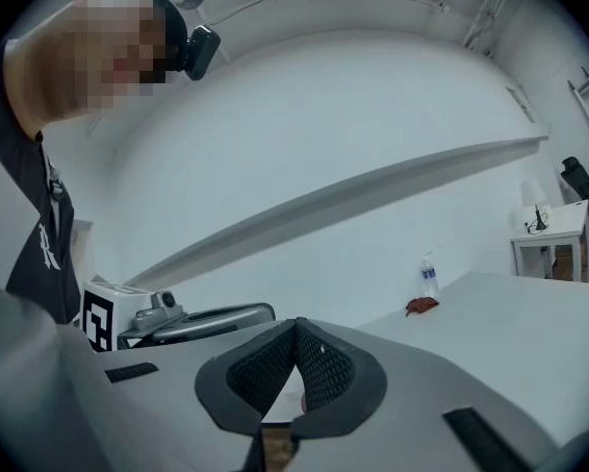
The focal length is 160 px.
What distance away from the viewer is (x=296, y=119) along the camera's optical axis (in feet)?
2.20

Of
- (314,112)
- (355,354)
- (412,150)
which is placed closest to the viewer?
(355,354)

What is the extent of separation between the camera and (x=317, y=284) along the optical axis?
29.09 inches

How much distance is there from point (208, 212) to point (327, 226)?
0.56 m

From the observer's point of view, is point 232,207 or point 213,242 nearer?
point 232,207

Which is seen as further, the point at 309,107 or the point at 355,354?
the point at 309,107

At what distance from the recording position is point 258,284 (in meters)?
0.77

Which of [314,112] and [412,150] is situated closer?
[412,150]

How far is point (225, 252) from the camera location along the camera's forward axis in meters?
0.80

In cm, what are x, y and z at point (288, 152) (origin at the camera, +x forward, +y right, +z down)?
(65.2, -2.4, -36.8)

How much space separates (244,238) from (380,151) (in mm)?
768

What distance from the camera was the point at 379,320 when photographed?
0.69 m

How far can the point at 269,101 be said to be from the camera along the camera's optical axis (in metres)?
0.70

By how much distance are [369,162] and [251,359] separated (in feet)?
2.45

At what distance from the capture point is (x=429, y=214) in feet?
2.28

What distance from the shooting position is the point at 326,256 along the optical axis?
741 millimetres

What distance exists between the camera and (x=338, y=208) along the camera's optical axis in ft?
2.45

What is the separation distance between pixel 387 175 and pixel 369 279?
1.744 ft

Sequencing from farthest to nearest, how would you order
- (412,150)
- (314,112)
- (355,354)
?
1. (314,112)
2. (412,150)
3. (355,354)

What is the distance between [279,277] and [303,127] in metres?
0.73

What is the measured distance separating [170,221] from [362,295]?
106.6 centimetres

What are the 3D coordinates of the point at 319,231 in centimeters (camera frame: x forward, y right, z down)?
(75.0, 12.2, -2.0)

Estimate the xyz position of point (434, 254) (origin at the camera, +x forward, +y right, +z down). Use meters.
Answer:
(0.680, 0.747, 0.093)
